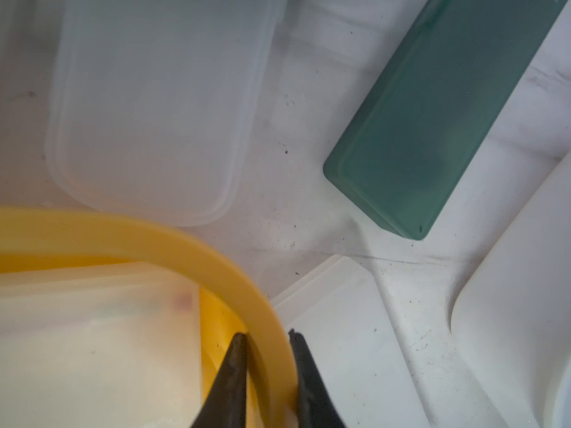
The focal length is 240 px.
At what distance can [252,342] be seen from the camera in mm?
67

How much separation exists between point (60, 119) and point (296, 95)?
109 millimetres

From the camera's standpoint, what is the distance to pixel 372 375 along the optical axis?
0.149m

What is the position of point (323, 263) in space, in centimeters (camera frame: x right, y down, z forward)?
(2.3, 2.9, 15.4)

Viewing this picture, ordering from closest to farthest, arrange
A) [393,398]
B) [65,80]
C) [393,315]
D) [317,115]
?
[65,80], [317,115], [393,398], [393,315]

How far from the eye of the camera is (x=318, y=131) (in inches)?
5.47

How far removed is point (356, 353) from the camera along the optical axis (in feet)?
0.465

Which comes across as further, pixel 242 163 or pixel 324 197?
pixel 324 197

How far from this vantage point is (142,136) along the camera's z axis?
10.7 cm

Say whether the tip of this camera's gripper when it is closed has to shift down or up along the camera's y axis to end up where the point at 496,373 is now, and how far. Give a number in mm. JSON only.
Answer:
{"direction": "down", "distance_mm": 48}

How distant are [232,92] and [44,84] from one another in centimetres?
7.7

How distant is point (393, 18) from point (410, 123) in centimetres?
6.5

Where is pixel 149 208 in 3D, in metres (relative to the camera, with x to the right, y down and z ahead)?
(-0.066, -0.003, 0.113)

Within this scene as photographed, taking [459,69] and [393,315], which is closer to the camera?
[459,69]

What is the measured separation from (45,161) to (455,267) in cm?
26.5

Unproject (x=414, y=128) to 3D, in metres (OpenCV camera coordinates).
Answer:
(0.069, -0.043, 0.133)

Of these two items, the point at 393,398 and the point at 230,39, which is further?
the point at 393,398

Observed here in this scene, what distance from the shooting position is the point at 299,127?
0.135m

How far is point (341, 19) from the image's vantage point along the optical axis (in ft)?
0.439

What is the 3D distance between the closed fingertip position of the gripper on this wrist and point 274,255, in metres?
0.053

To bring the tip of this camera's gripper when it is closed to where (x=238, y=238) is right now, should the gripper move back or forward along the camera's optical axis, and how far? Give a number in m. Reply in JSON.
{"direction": "forward", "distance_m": 0.036}

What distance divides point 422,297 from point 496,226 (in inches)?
3.49

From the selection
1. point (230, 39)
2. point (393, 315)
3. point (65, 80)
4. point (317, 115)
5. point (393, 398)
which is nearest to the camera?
point (65, 80)

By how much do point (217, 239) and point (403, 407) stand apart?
0.159m

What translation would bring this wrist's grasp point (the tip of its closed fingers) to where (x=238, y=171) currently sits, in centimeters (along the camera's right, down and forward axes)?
(-1.9, -7.1, 3.0)

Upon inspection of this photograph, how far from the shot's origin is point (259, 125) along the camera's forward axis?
12.6 cm

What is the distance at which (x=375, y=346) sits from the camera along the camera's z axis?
5.75 inches
